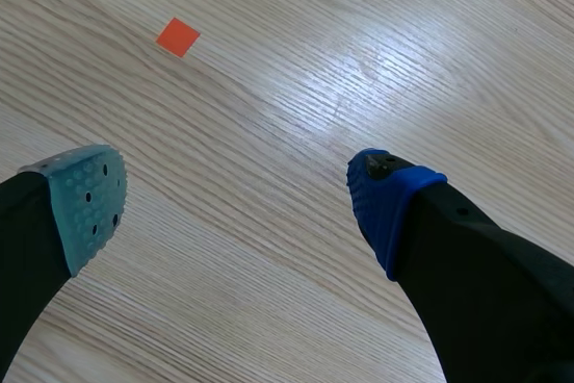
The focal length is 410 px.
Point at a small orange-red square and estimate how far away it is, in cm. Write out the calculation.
Pixel: (179, 36)
Edge pixels: (165, 29), (190, 46)
Size in pixels = sqrt((190 - 165)^2 + (46 - 29)^2) = 30 px
Actual size: about 1.9 cm
Distance from the camera = focal length * actual size / size in pixels = 410 * 1.9 / 30 = 26.0 cm
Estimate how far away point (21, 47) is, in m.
0.235
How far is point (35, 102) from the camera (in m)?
0.232
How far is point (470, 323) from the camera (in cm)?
8.0
